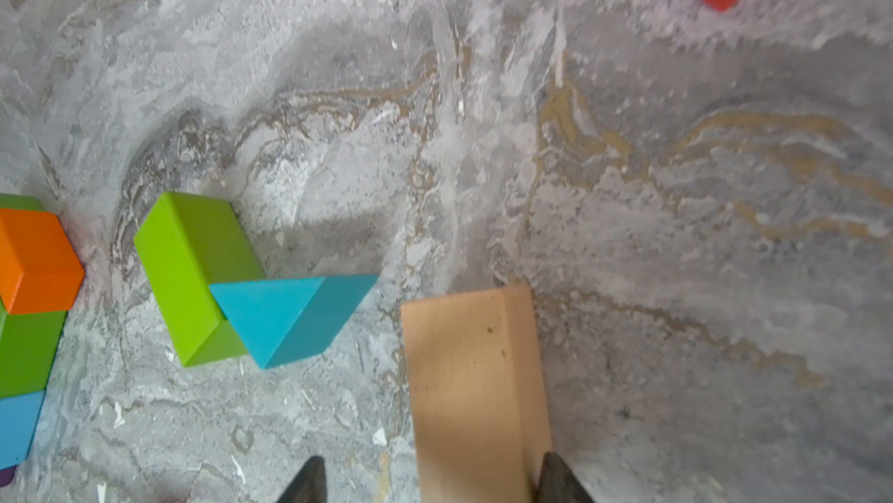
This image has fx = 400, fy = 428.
Input: How far are the pincers' tips from the green brick at (16, 345)? Answer in cm. Round it.
Output: 30
Input: Is the tool tip closer to the green block at (192, 245) or the orange block at (36, 267)?
Output: green block
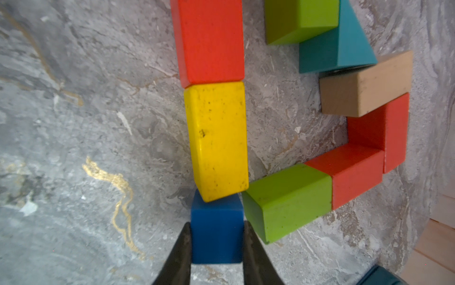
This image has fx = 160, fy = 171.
Input: How far are the pincers' tips from the red brick at (353, 163)? Answer in cm. Round it.
Output: 12
Input: Is the tool tip closer to the blue cube at (217, 217) or the green block at (288, 198)?
Output: blue cube
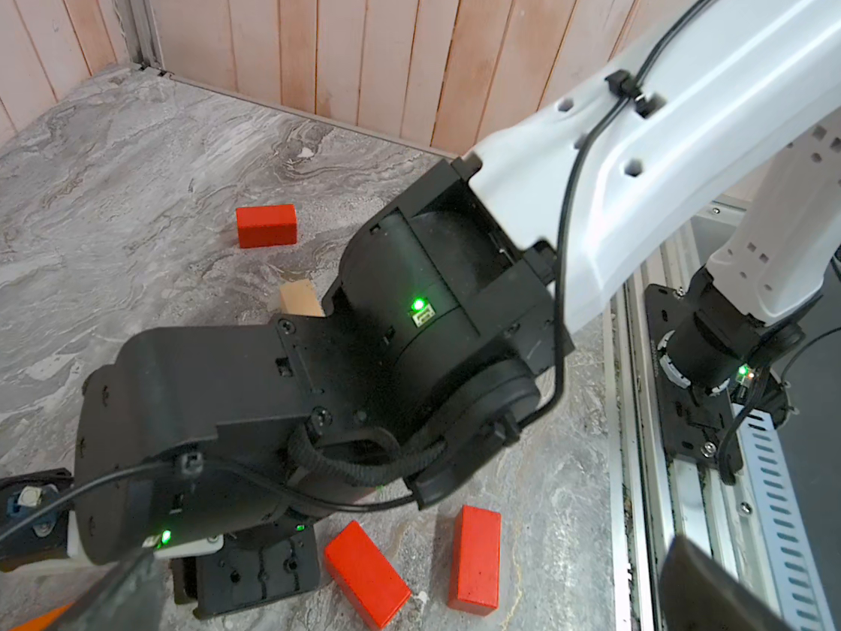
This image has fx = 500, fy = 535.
Input: How far are the pincers' tips from the red wooden brick at (366, 576)? Answer in cm. Round it.
Output: 28
